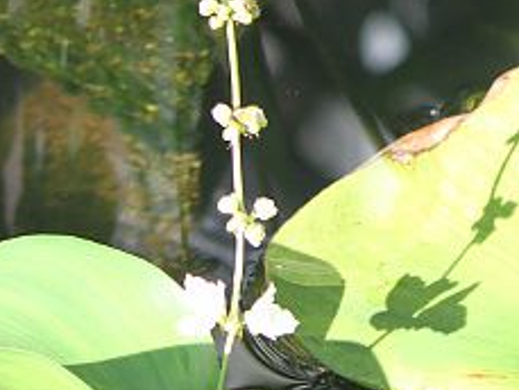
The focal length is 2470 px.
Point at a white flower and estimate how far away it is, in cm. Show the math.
Position in the image: (202, 304)
Opposite edges: (196, 336), (207, 280)
Size in the image = √((207 − 196)² + (336 − 280)²) = 57 px
Real size ≈ 2.6 cm
Depth = focal length × real size ÷ size in the image = 2470 × 2.6 ÷ 57 = 112.7 cm
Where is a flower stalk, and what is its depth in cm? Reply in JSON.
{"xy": [216, 12], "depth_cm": 114.3}
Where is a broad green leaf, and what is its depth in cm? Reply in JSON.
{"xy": [41, 323], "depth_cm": 114.9}
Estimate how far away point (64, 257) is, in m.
1.17
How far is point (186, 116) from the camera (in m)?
1.47
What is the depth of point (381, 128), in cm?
146.0
